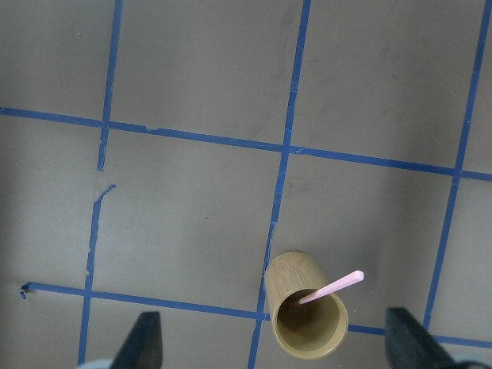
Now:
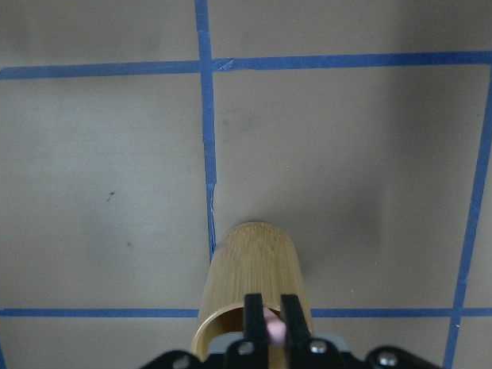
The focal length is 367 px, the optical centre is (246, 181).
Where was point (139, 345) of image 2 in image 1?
[196, 335]
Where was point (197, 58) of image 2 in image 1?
[282, 143]
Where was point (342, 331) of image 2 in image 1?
[344, 342]
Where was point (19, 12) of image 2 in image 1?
[180, 98]
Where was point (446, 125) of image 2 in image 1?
[424, 208]
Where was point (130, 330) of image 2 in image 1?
[192, 321]
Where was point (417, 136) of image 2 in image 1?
[406, 212]
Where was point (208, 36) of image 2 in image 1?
[290, 132]
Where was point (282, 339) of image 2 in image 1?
on the gripper
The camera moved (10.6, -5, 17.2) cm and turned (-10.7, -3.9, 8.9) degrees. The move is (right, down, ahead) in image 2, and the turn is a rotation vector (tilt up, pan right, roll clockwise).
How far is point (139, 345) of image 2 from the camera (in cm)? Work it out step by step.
Same point in image 1: (196, 335)
Lens distortion: small
Corrected for the turn = (196, 335) rotated by (10.7, 3.9, -8.9) degrees = (241, 263)
Disparity in x = 241 - 139 = 102 px
Pixels from centre = 241 - 246 = -5 px
Depth = (focal length × move right - pixels from centre × move ahead) / disparity = (367 × 10.6 - (-5) × 17.2) / 102 = (3890.2 - (-86)) / 102 = 3976.2 / 102 = 39.0 cm
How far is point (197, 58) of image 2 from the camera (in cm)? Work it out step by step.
Same point in image 1: (282, 143)
Lens distortion: small
Corrected for the turn = (282, 143) rotated by (10.7, 3.9, -8.9) degrees = (297, 64)
Disparity in x = 297 - 197 = 100 px
Pixels from centre = 297 - 246 = 51 px
Depth = (focal length × move right - pixels from centre × move ahead) / disparity = (367 × 10.6 - 51 × 17.2) / 100 = (3890.2 - 877.2) / 100 = 3013 / 100 = 30.1 cm
